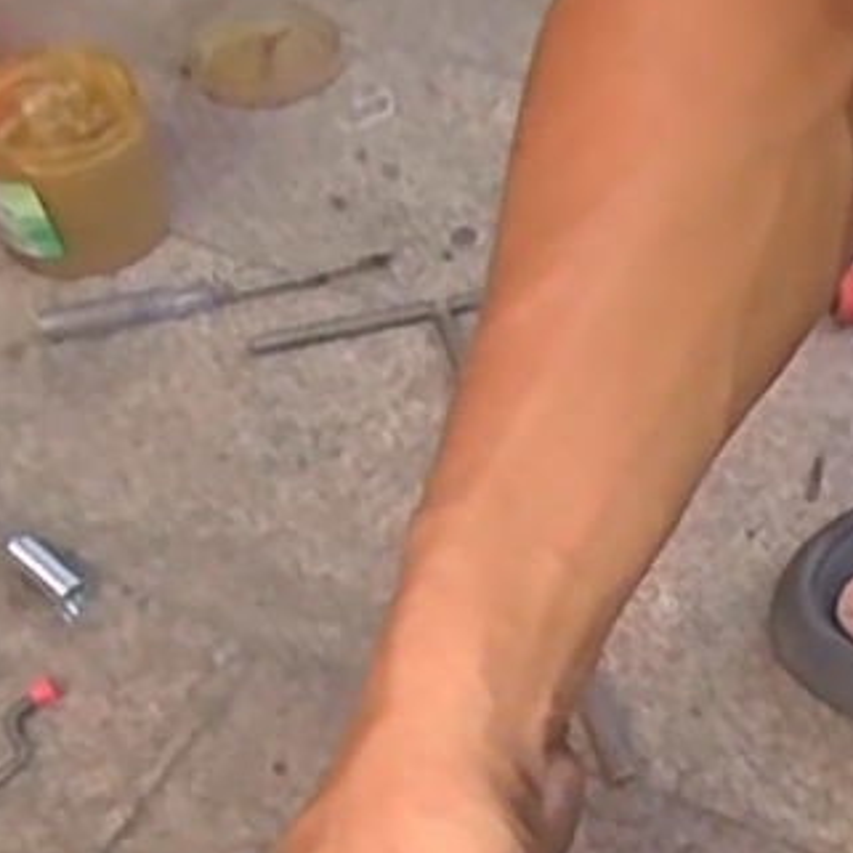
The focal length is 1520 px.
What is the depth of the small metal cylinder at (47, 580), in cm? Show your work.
Edges: (9, 536), (81, 612)
Physical size ~ 4.3 cm
Apparent size = sqrt((81 - 9)**2 + (612 - 536)**2) = 105 px
Depth = focal length * physical size / apparent size = 1520 * 4.3 / 105 = 62.2 cm
